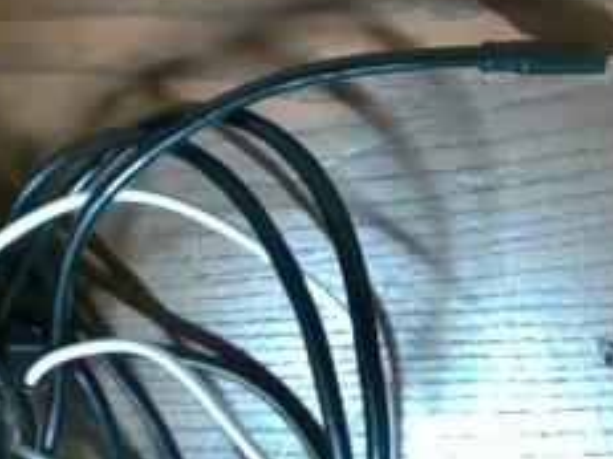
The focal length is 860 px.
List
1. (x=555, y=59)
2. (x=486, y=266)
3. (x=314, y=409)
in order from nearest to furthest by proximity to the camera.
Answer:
1. (x=555, y=59)
2. (x=486, y=266)
3. (x=314, y=409)

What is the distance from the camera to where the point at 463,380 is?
0.214 metres

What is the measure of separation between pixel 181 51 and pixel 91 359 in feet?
0.287

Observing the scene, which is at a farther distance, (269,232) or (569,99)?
(269,232)

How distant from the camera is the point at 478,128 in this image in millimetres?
195

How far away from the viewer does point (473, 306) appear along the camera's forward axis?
20.8cm

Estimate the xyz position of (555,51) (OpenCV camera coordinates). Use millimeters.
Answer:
(54, -38, 183)

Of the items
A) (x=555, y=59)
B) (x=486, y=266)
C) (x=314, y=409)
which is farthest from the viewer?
(x=314, y=409)

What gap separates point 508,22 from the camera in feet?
0.611

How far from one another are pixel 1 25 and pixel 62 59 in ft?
0.062

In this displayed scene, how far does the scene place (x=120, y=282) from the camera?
232 millimetres

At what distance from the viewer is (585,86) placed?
0.186 meters

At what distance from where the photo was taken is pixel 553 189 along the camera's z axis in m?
0.194

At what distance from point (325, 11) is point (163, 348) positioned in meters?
0.097

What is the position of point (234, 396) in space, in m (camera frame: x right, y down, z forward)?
(-0.019, 0.044, 0.232)

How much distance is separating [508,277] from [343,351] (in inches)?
1.80

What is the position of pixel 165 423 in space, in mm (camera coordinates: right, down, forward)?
(-39, 53, 240)

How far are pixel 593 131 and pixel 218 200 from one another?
9.1 cm

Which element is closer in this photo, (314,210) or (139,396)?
(314,210)

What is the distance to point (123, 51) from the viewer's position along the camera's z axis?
0.212 metres

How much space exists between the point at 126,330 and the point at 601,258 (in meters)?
0.124

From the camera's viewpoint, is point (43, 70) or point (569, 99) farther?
point (43, 70)

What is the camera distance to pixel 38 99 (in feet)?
0.728
